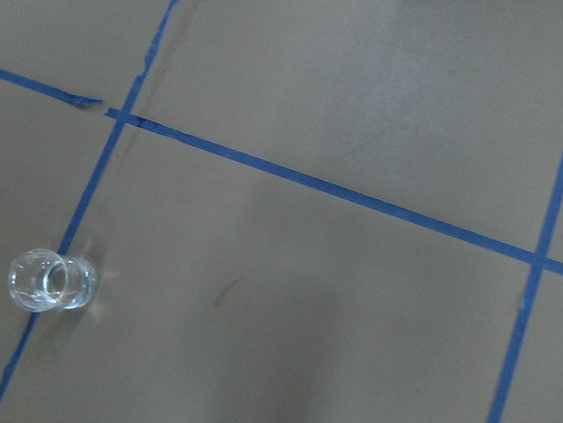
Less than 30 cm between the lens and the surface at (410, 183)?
no
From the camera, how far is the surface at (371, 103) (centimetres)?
approx. 42.8 cm
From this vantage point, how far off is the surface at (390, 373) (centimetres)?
approx. 38.2 cm
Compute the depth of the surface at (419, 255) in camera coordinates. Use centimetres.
approx. 39.9 cm
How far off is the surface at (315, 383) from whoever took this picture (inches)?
approx. 15.1 in
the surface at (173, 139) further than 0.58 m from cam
no
